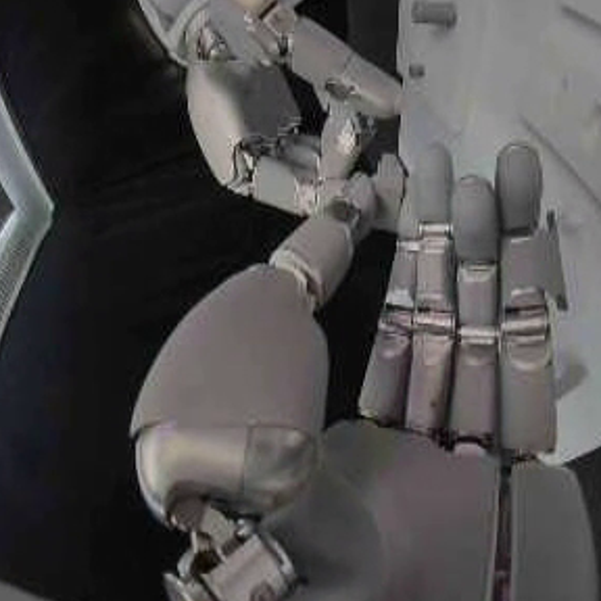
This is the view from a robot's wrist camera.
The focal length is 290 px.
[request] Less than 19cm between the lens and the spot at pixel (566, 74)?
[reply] yes
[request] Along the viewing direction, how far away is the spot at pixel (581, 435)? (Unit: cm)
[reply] 12.3cm
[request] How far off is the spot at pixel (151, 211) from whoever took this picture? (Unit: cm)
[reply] 110.6cm
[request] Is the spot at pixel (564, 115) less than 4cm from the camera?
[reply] no
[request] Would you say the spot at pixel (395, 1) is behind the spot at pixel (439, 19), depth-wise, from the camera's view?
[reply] yes
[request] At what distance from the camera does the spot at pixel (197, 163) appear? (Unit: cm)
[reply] 118.2cm
